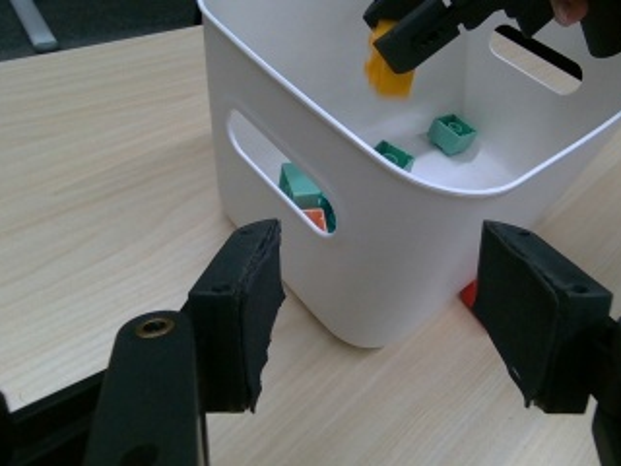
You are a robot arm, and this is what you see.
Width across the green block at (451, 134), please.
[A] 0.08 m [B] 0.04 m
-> [B]
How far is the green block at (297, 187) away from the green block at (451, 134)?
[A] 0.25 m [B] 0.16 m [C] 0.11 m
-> [B]
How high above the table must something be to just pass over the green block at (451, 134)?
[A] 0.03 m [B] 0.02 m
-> [A]
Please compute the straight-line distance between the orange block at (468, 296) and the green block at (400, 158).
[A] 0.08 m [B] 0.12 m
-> [B]
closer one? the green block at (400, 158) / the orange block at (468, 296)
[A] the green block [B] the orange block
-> [B]
